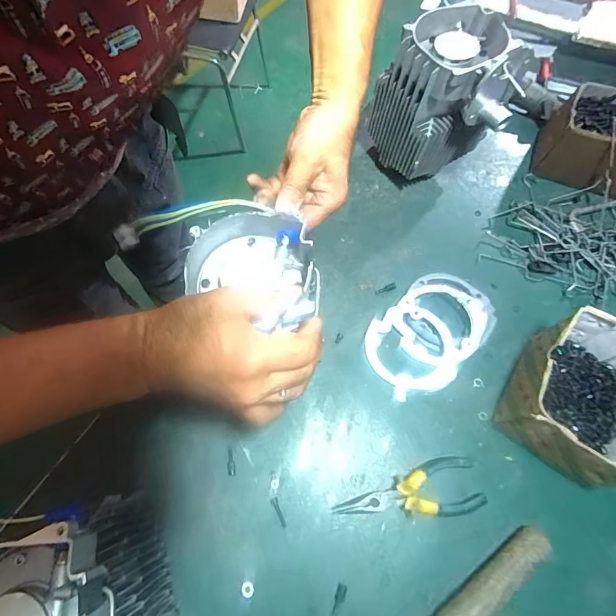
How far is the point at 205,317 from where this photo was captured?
10.55 inches

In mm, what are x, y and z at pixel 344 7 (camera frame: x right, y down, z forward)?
(31, -270, 335)

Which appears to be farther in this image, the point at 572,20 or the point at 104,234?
the point at 572,20

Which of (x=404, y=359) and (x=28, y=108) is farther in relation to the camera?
(x=404, y=359)

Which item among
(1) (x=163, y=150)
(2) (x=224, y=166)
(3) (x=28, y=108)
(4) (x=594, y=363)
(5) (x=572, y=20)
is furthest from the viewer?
(2) (x=224, y=166)

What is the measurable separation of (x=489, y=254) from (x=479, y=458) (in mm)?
279

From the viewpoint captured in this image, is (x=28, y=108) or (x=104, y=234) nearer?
(x=28, y=108)

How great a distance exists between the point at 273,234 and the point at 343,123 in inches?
4.82

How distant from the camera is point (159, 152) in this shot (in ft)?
1.840

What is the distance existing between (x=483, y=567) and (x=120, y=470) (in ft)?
1.304

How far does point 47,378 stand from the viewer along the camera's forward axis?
0.737ft

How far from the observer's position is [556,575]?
46.0 centimetres

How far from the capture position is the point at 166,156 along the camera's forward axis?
22.79 inches

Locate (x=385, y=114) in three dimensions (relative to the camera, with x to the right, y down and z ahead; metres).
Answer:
(0.108, -0.279, 0.553)

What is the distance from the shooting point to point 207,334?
0.262 meters

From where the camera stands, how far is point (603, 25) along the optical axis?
70.5 cm

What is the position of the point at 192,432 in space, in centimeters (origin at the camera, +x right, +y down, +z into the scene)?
(-14.3, 14.8, 47.4)

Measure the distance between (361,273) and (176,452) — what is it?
1.100ft

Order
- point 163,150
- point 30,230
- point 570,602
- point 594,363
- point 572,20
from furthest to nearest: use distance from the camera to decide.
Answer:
point 572,20
point 163,150
point 594,363
point 570,602
point 30,230

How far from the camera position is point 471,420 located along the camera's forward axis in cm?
50.3

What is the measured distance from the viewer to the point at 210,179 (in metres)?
1.654

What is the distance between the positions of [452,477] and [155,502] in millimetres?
333

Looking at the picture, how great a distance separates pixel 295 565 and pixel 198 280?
0.317 meters
